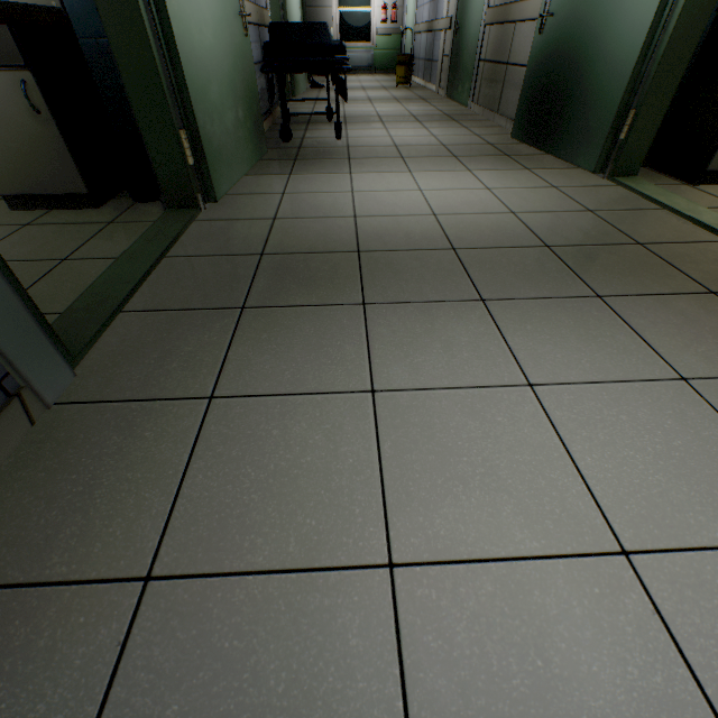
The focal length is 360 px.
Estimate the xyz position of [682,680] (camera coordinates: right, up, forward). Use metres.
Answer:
(0.55, -0.55, 0.61)

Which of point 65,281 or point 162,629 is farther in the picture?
point 65,281

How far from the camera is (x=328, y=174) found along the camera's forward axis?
9.75 feet

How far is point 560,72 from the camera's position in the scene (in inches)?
120

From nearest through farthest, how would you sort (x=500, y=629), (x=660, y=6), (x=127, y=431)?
(x=500, y=629) < (x=127, y=431) < (x=660, y=6)

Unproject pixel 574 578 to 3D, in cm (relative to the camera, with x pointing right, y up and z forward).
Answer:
(44, -45, 73)

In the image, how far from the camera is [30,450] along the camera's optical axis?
3.19 feet

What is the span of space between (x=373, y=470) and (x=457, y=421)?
29cm

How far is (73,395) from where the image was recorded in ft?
3.68

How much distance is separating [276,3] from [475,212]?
649 cm

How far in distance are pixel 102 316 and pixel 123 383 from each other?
16.2 inches

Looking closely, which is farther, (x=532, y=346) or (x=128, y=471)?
(x=532, y=346)

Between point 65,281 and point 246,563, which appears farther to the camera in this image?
point 65,281

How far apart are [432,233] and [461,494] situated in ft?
5.16

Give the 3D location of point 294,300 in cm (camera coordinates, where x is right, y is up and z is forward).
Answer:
(-27, 25, 153)

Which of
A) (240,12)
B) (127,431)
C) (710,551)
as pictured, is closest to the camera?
(710,551)

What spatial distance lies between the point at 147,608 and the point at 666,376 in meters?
1.55

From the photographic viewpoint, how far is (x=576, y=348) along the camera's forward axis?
4.18 ft

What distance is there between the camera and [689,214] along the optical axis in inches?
84.7

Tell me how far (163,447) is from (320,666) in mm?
653

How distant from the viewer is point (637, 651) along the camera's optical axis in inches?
25.3

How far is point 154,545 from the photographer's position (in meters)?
0.78

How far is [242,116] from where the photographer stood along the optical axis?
2783 millimetres
